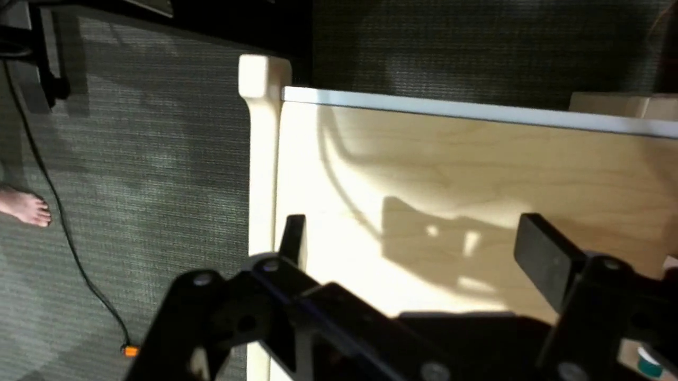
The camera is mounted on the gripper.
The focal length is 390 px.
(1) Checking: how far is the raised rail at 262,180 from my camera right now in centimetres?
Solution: 26.6 cm
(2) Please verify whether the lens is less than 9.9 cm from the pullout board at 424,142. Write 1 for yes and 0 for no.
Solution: 0
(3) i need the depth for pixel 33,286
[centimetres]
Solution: 141.6 cm
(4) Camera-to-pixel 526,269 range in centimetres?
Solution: 15.3 cm
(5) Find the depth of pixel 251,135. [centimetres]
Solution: 26.1 cm
